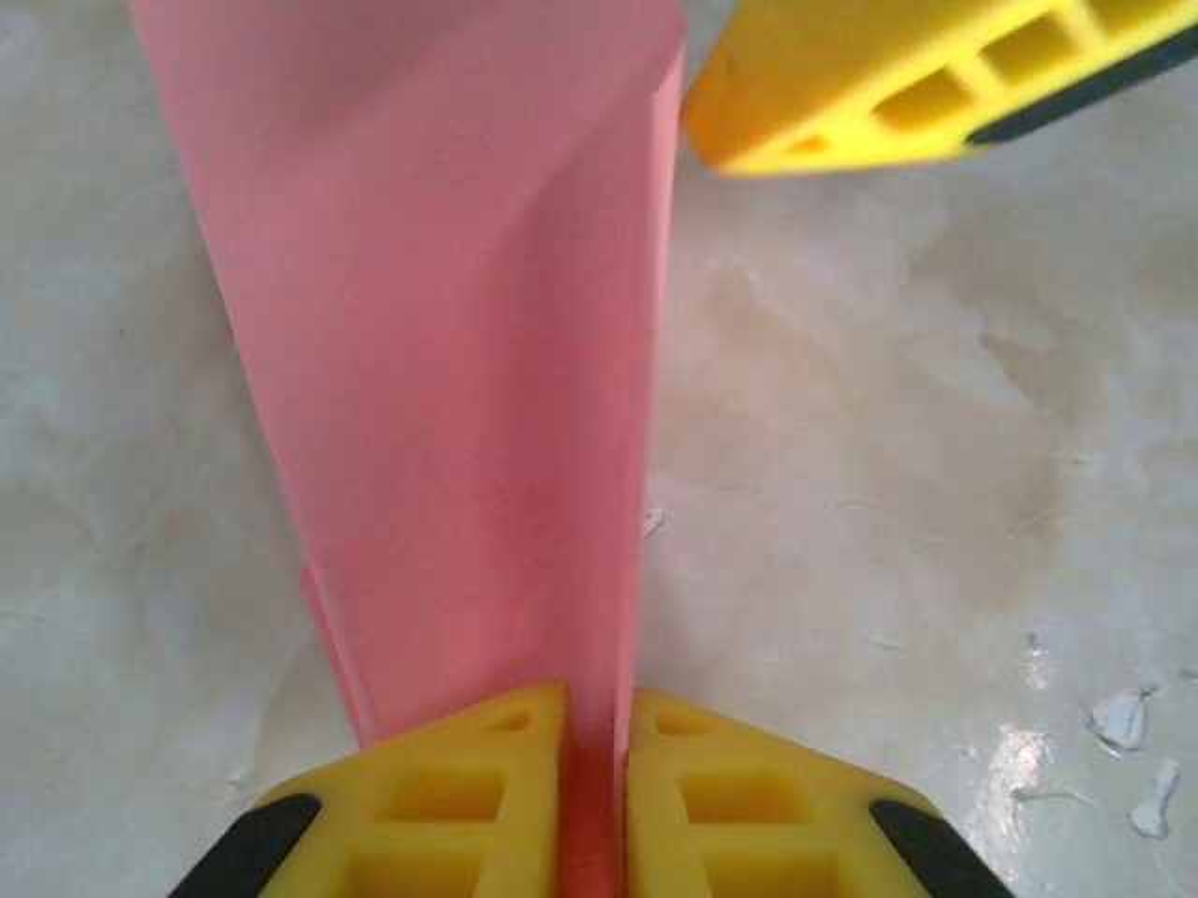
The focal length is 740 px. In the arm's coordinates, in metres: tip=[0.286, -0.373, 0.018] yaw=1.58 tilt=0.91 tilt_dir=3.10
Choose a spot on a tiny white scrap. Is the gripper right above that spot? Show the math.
Tiny white scrap: pixel (1150, 822)
Going straight down, the gripper lands at: (593, 723)
Error right in the picture ≈ 0.072 m
Error up in the picture ≈ -0.012 m
Picture right, in the arm's axes = (cos(yaw), sin(yaw)) = (cos(1.58), sin(1.58)) = (-0.009, 1.000)
Picture up, in the arm's axes = (-sin(yaw), cos(yaw)) = (-1.000, -0.009)
Move = error right × picture right + error up × picture up = 0.072 × (-0.009, 1.000) + (-0.012) × (-1.000, -0.009) = (0.011, 0.072) m
Goal = tip + move = (0.286, -0.373) + (0.011, 0.072) = (0.297, -0.301) m
Distance to move = √(0.011² + 0.072²) = 0.073 m
Lined up (within 0.02 m)? 0.073 ≥ 0.02, so no
